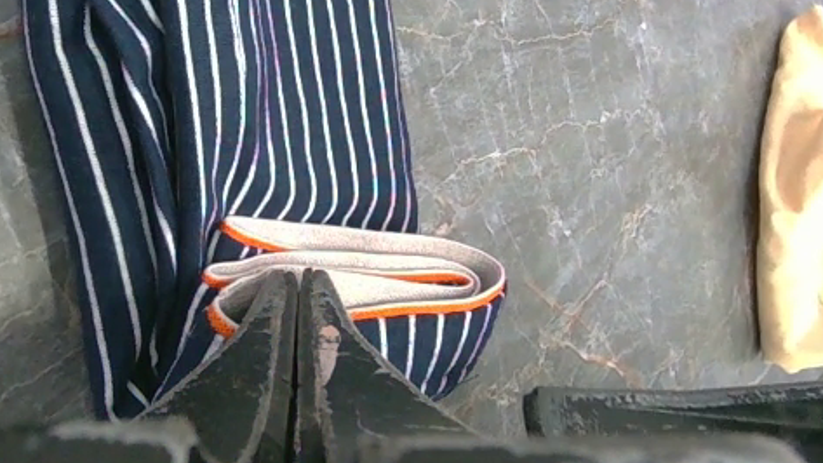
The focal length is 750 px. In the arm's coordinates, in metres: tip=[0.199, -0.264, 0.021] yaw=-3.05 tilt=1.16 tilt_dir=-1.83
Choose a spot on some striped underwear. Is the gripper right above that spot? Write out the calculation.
Striped underwear: at (237, 39)
Going straight down, the gripper lands at: (245, 291)
Error right in the image ≈ -0.009 m
Error up in the image ≈ 0.052 m
Image right, in the arm's axes = (cos(yaw), sin(yaw)) = (cos(-3.05), sin(-3.05)) = (-0.996, -0.091)
Image up, in the arm's axes = (-sin(yaw), cos(yaw)) = (0.091, -0.996)
Move = error right × image right + error up × image up = -0.009 × (-0.996, -0.091) + 0.052 × (0.091, -0.996) = (0.014, -0.051) m
Goal = tip + move = (0.199, -0.264) + (0.014, -0.051) = (0.213, -0.315) m
Length of the move = √(0.014² + (-0.051)²) = 0.053 m
Lined up (within 0.02 m)? 0.053 ≥ 0.02, so no
